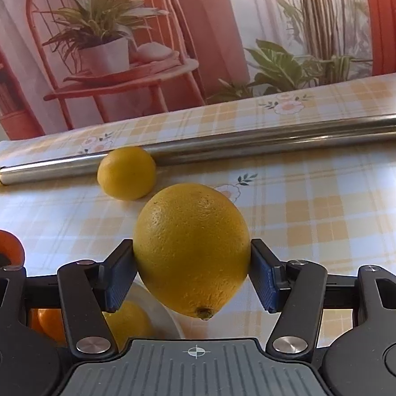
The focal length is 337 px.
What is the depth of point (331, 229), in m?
0.251
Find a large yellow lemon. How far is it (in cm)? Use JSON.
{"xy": [192, 248], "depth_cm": 11.5}
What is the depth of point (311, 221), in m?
0.264
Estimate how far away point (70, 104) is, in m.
0.907
